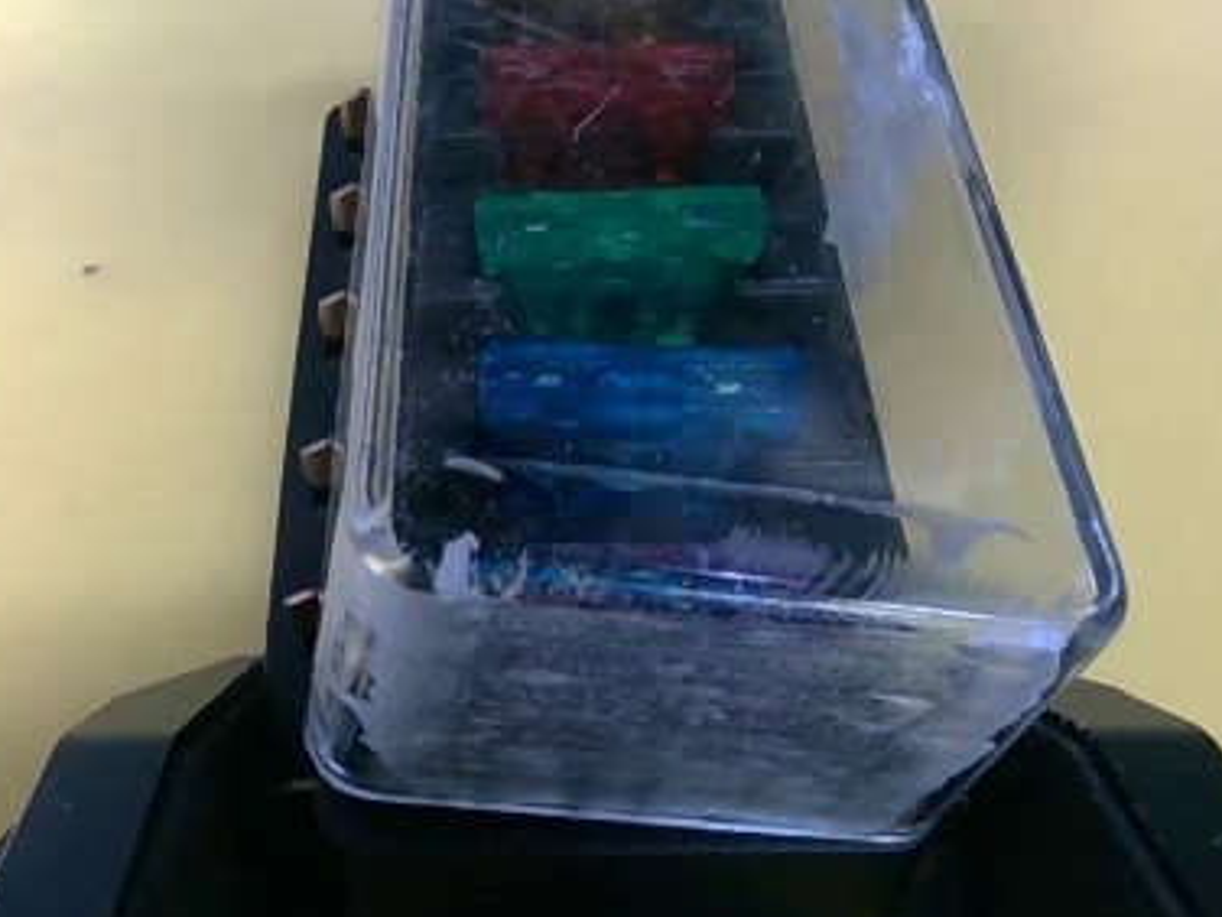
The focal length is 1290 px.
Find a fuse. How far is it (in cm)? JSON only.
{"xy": [638, 261], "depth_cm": 9.0}
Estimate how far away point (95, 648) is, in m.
0.112
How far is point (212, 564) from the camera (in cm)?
11.6
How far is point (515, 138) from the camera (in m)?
0.099
